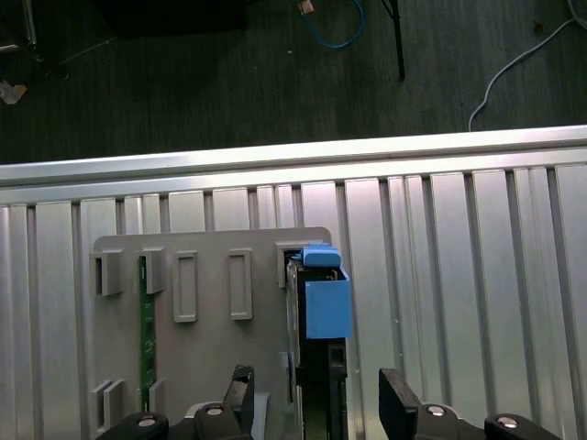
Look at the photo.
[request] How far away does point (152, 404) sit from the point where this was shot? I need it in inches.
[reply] 11.3 inches.
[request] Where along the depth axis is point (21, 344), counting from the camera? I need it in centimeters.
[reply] 31.2 centimeters.
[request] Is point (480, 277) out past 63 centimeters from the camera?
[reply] No.
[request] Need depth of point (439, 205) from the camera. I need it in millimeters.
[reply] 332 millimeters.
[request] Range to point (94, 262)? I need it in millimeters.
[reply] 290 millimeters.
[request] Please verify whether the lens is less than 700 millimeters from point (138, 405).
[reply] Yes.
